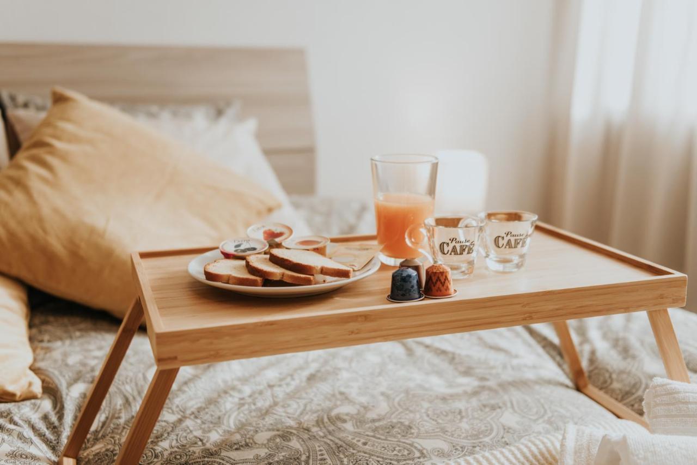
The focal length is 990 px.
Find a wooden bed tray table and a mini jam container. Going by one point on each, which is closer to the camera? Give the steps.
Wooden bed tray table: at (371, 316), depth: about 91.0 cm
Mini jam container: at (242, 247), depth: about 105.7 cm
Depths: 91.0 < 105.7
Closer to the camera: wooden bed tray table
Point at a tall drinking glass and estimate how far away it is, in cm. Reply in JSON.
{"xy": [401, 200], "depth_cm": 110.5}
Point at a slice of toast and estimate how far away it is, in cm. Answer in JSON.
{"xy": [308, 263], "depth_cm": 98.5}
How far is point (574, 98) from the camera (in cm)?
210.5
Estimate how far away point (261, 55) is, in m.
1.928
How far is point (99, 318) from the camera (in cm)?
131.6
